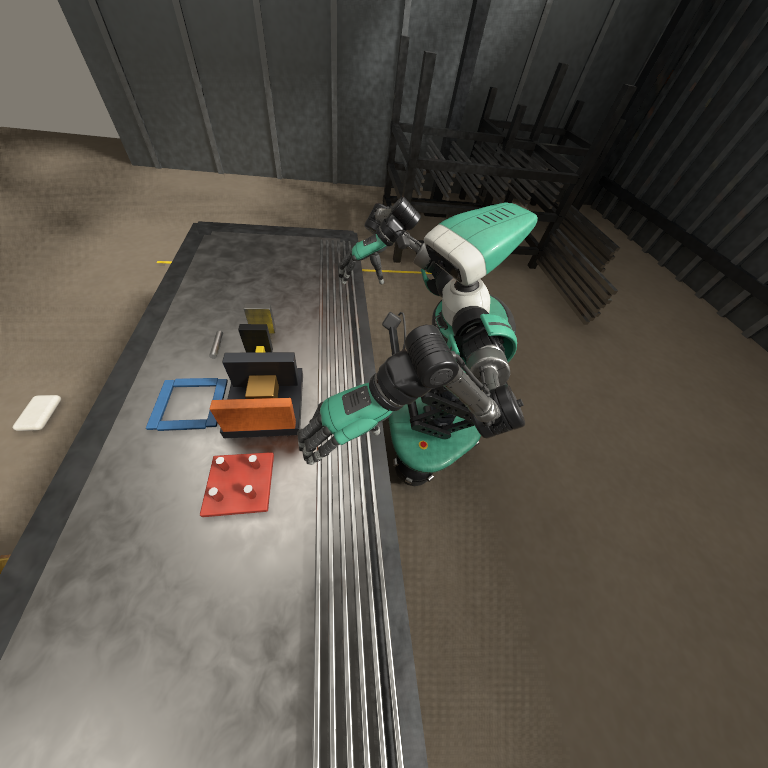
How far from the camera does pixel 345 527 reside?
787 mm

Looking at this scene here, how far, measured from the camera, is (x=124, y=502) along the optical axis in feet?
2.50

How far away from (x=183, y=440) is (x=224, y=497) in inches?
9.28

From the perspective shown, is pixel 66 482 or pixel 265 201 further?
pixel 265 201

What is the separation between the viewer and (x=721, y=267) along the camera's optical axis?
3.13 meters

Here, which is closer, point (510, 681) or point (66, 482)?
point (66, 482)

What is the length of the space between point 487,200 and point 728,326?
2812 mm

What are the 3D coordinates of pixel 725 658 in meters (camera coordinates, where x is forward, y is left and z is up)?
(1.358, -1.532, -1.232)

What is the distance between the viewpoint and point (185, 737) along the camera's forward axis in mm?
544

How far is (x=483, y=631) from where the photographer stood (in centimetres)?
131.5

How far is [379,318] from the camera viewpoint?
98.71 inches

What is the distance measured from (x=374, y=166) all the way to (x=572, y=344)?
341.1cm

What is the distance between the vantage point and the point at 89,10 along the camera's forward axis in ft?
9.16

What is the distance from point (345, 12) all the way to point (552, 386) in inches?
160.87

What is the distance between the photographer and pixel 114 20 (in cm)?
285.4

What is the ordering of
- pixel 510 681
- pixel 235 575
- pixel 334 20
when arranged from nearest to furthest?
pixel 235 575, pixel 510 681, pixel 334 20

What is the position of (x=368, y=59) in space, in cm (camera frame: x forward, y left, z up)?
(324.9, 16.6, 348.3)

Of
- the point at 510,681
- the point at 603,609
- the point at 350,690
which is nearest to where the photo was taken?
the point at 350,690

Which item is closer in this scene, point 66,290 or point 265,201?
point 66,290

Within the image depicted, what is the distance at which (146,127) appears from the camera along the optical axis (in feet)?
11.37

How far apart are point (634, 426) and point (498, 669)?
1785mm

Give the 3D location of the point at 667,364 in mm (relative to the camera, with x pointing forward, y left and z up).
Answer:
(2584, -2419, 166)

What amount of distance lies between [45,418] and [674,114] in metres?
6.52
